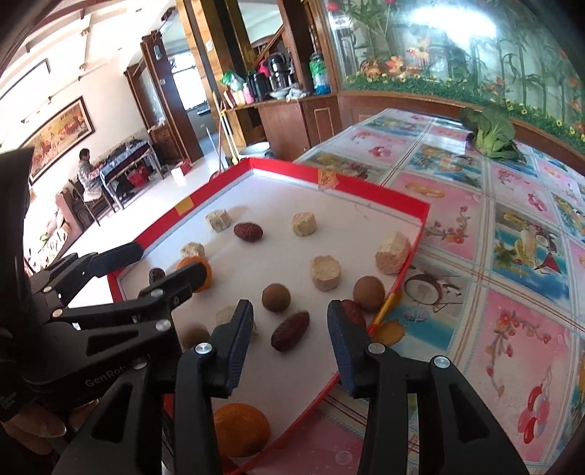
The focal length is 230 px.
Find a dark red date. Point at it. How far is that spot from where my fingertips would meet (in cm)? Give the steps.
Where the fingertips would meet: pixel (291, 309), depth ~ 12.9 cm
Dark red date: pixel (290, 330), depth ~ 13.6 cm
Ahead = object depth - fingertip depth = 13.6 - 12.9 = 0.7 cm
Right of the fingertips ~ -0.1 cm
Down from the fingertips ~ 1.6 cm
Total distance = sqrt(ahead**2 + right**2 + down**2) = sqrt(0.7**2 + (-0.1)**2 + 1.6**2) = 1.7 cm
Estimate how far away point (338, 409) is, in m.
0.105
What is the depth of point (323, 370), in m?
0.122
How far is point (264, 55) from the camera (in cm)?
137.6
